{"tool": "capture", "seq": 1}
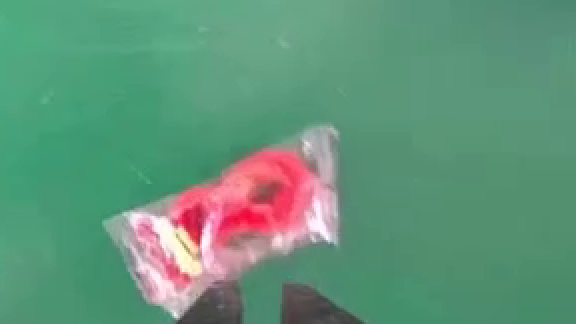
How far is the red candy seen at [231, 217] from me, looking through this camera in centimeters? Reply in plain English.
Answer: 20.0 cm.
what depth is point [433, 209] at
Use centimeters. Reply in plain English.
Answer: Approximately 22.1 cm.
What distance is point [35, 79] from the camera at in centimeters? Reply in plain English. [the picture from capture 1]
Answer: Looks like 18.7 cm.
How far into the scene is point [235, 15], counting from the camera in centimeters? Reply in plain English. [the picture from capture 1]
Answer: Approximately 19.8 cm.
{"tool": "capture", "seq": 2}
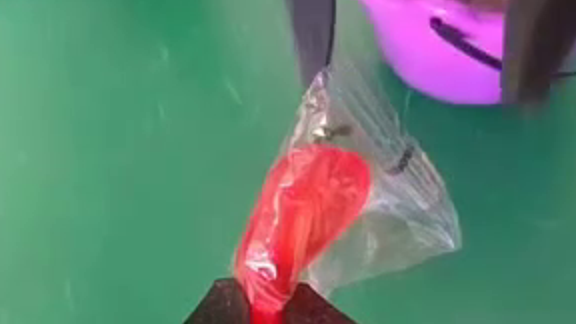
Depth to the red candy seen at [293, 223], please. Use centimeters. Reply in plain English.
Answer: It's about 10.4 cm away.
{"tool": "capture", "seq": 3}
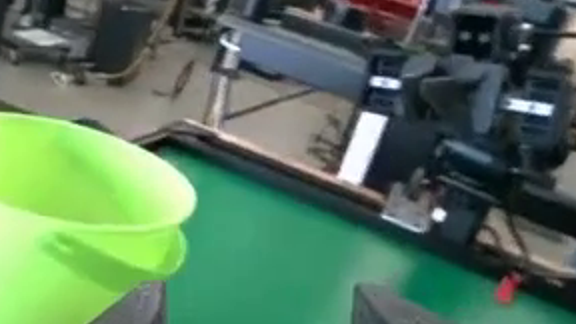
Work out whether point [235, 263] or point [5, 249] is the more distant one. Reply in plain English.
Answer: Point [235, 263] is the farther one.
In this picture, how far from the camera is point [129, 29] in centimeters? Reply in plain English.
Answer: Looks like 490.6 cm.
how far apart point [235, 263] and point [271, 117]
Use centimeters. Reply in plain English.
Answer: It comes to 394.5 cm.
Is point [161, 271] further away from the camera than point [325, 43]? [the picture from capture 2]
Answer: yes
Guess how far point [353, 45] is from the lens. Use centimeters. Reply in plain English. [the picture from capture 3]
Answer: About 136.0 cm from the camera.
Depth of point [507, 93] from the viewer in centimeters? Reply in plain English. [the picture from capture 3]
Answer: Maybe 58.6 cm.
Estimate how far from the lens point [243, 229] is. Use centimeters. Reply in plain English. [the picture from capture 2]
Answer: The camera is 40.1 cm from point [243, 229].
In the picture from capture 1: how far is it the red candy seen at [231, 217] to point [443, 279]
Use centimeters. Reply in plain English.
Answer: ~7.7 cm
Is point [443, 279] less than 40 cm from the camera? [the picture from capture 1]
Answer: yes
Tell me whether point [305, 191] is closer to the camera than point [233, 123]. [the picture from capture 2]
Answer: yes
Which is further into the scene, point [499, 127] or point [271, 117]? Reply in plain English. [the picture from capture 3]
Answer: Farther: point [271, 117]
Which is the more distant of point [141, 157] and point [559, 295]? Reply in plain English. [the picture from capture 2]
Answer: Point [141, 157] lies farther out.
